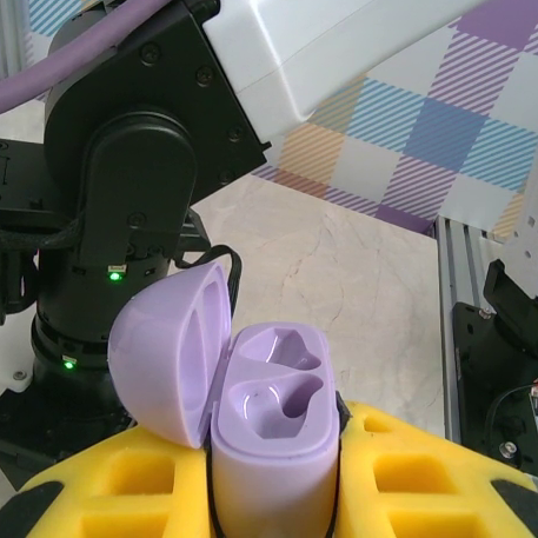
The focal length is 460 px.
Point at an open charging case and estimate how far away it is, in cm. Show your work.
Position in the image: (269, 411)
Edges: (154, 284), (333, 506)
Size in the image = sqrt((333 - 154)^2 + (506 - 284)^2) = 285 px
Physical size ≈ 4.3 cm
Distance = focal length * physical size / size in the image = 460 * 4.3 / 285 = 6.9 cm
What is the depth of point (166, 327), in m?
0.065
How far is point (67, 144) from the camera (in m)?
0.143
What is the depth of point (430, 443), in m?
0.070
